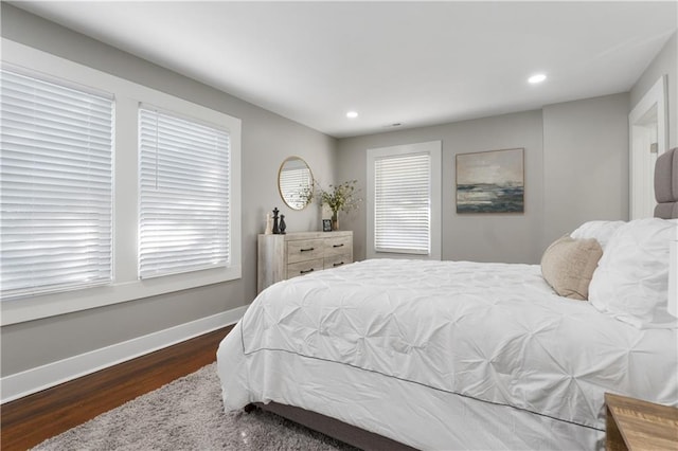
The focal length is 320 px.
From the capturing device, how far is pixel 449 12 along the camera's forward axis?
84.8 inches

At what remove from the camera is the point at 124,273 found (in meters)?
2.68

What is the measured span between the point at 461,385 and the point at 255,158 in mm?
3434

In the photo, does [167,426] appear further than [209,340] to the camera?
No

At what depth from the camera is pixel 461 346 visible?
130cm

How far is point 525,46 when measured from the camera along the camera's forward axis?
2.56 meters

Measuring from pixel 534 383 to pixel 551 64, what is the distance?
2925 mm

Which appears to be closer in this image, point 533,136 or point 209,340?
point 209,340

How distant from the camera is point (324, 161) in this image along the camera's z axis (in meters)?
5.28

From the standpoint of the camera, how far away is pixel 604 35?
2.43m

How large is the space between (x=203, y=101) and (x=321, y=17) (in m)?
1.74

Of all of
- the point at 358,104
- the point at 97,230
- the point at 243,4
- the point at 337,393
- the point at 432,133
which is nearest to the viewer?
the point at 337,393

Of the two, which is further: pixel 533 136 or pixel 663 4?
pixel 533 136

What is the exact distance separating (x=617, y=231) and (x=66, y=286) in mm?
3499

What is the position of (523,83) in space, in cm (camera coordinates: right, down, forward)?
(190, -146, 327)

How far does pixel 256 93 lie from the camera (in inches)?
141

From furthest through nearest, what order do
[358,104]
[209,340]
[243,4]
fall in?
[358,104]
[209,340]
[243,4]

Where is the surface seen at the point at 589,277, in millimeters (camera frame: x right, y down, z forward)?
(1185, 248, 1506)

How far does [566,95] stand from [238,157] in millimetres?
3780

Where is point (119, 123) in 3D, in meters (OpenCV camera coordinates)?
(-1.82, -0.84, 2.63)

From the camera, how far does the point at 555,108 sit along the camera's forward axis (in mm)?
3828

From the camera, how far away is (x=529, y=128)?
4105 millimetres

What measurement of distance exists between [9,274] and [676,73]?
16.0 ft
